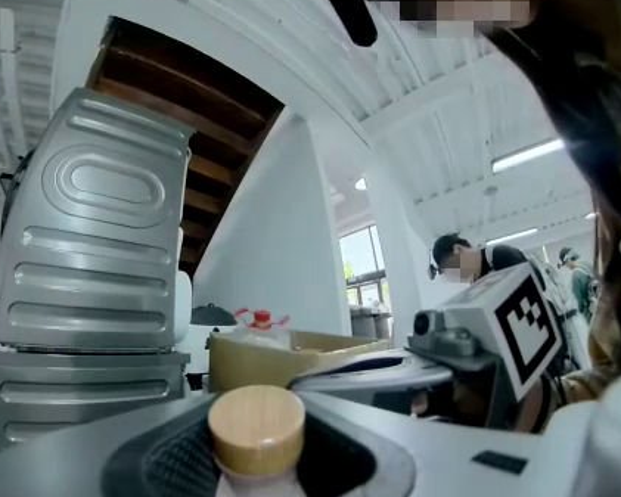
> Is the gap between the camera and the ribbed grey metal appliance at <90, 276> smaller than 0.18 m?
no
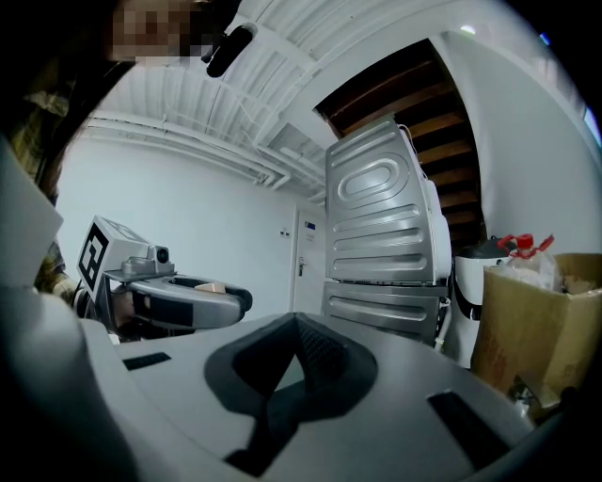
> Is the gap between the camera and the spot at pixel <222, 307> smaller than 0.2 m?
yes
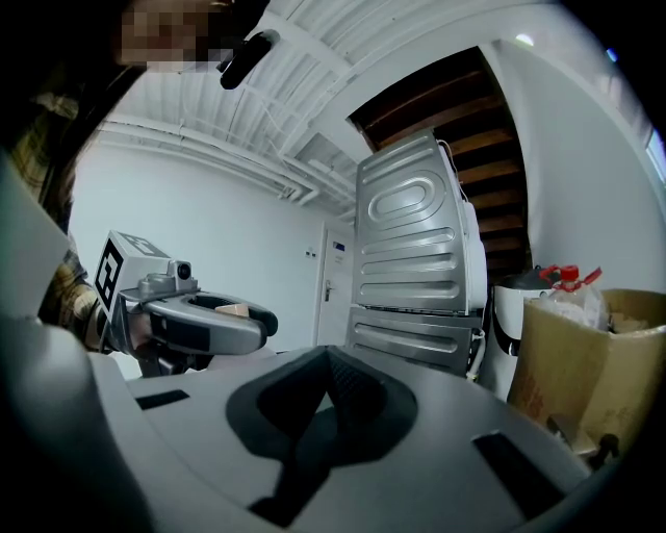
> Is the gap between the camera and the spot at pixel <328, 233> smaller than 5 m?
yes
